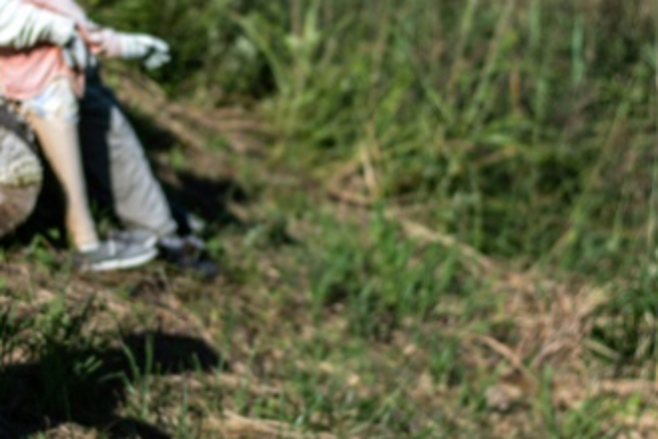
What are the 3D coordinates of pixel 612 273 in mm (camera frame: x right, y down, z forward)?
(1190, 227, 5779)

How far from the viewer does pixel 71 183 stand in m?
4.49

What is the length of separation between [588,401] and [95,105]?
2064 millimetres

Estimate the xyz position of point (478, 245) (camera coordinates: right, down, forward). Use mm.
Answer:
(653, 114, 6005)

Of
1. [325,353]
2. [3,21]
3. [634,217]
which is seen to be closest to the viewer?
[3,21]

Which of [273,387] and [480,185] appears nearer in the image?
[273,387]

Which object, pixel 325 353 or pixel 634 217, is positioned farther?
pixel 634 217

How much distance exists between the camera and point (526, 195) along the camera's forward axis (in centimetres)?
629

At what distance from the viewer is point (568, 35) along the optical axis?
22.6 ft

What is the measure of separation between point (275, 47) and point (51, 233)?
8.09ft

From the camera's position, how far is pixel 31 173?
4.33 metres

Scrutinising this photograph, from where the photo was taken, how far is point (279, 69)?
6656 millimetres

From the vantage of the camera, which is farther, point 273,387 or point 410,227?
point 410,227

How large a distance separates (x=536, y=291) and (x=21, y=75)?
244 centimetres

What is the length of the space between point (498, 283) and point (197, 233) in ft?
4.52

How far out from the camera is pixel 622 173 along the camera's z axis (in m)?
6.14

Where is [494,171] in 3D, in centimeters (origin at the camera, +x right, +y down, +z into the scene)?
(77, -22, 641)

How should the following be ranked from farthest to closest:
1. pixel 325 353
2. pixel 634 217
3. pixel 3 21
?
pixel 634 217 > pixel 325 353 > pixel 3 21

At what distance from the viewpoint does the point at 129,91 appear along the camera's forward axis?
249 inches

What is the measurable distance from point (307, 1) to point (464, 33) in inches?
42.2

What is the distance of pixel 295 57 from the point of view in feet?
21.9

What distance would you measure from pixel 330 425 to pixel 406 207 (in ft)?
6.49

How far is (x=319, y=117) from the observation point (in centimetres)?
655
